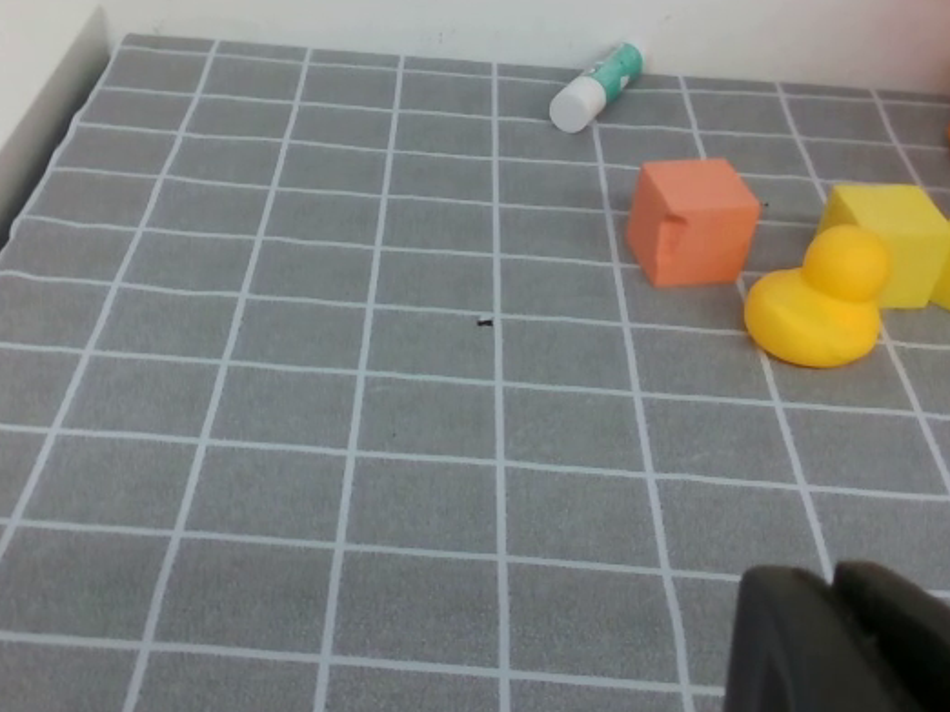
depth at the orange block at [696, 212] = 16.6 in
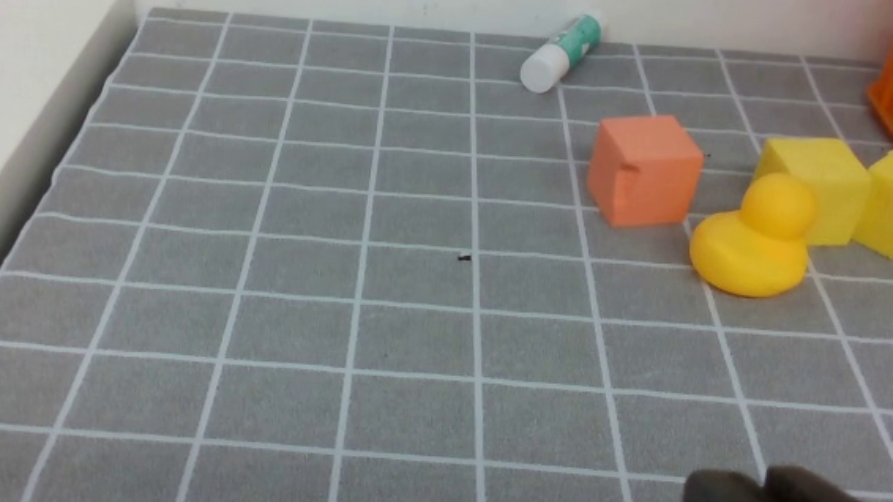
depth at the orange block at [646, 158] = 16.6 in
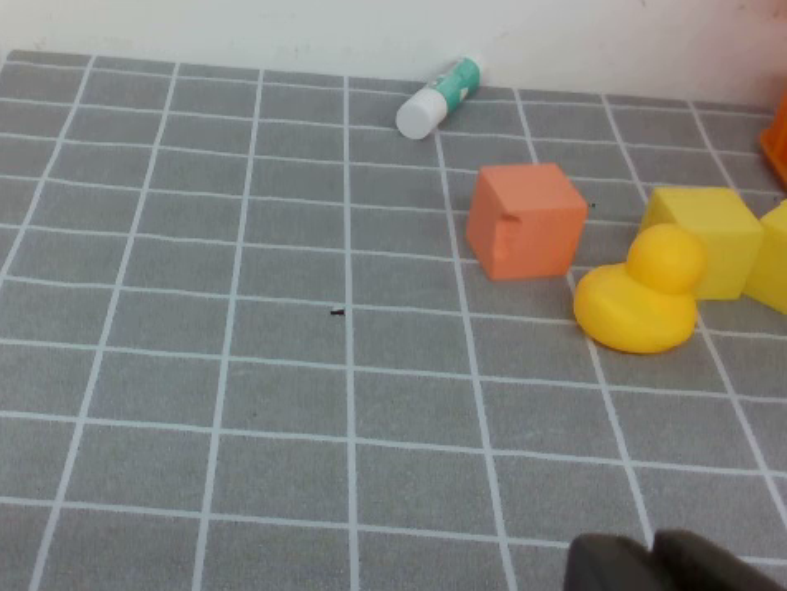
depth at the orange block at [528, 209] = 16.6 in
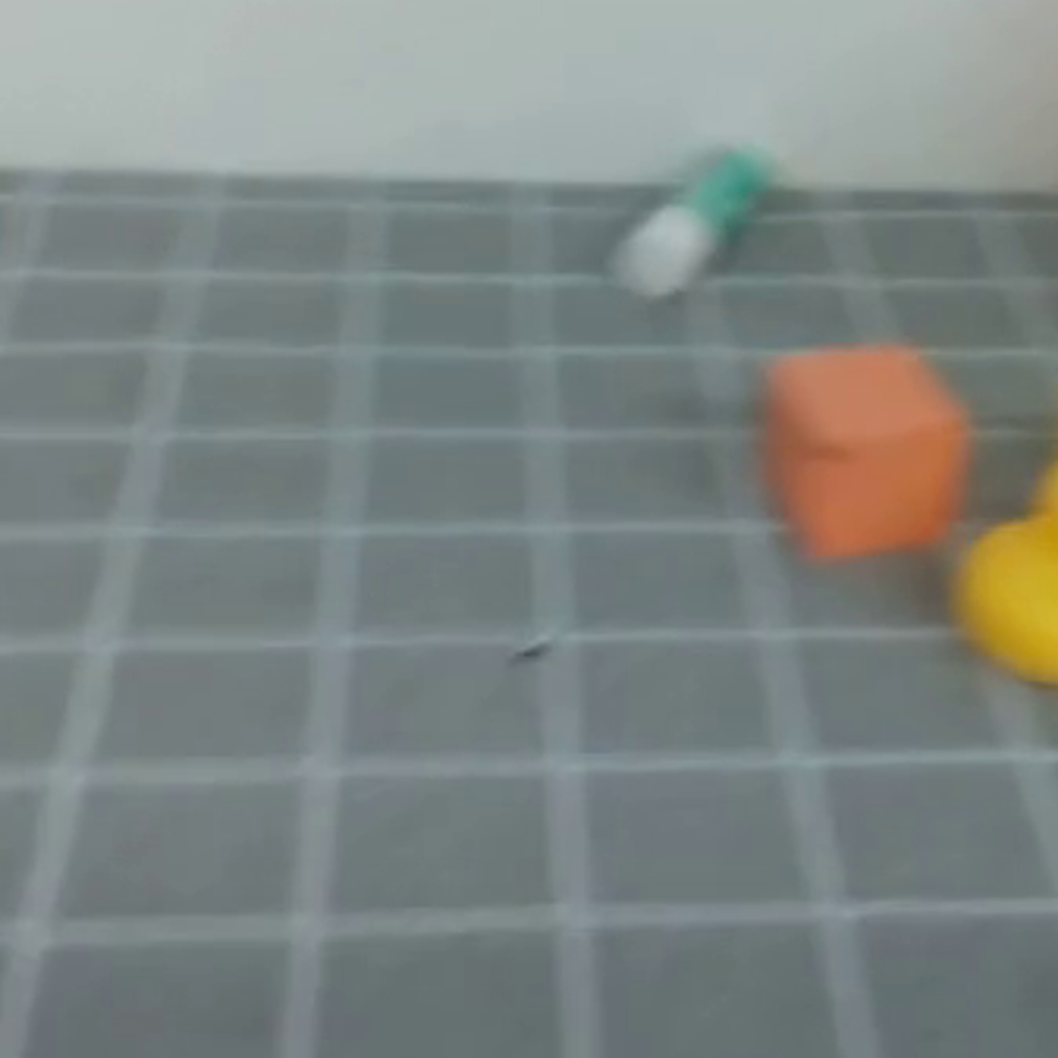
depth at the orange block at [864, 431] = 17.3 in
